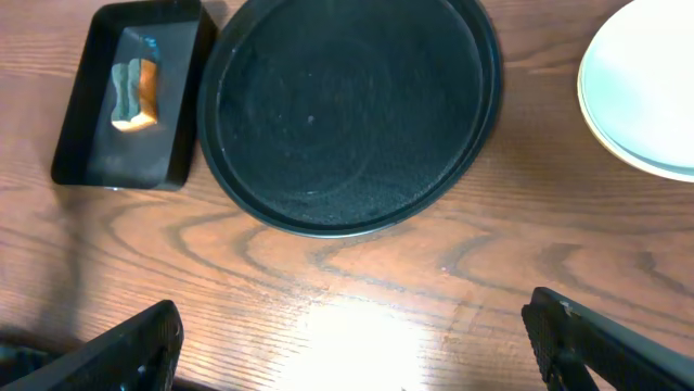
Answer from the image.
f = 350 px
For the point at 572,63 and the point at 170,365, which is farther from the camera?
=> The point at 572,63
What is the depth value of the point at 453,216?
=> About 36.5 centimeters
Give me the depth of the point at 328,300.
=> About 37.9 centimeters
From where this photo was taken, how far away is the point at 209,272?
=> About 42.0 centimeters
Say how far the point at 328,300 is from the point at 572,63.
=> About 36.0 centimeters
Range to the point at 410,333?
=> About 35.1 centimeters
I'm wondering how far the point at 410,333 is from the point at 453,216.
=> About 12.6 centimeters
